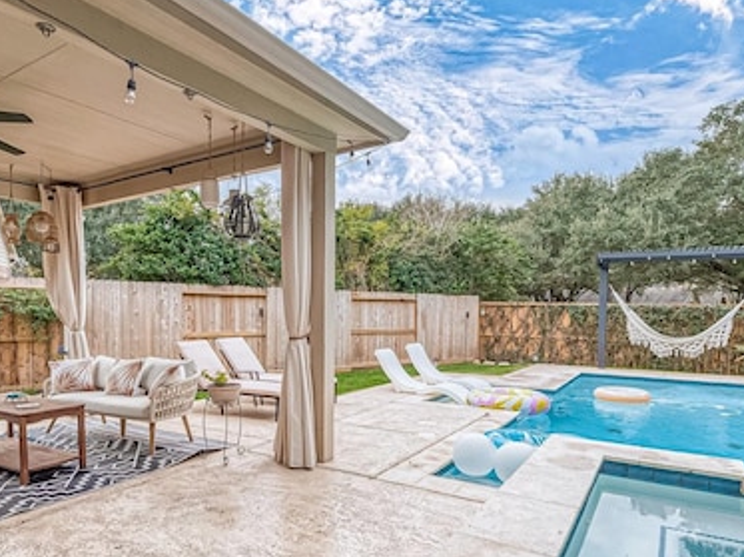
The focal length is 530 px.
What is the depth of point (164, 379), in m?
4.605
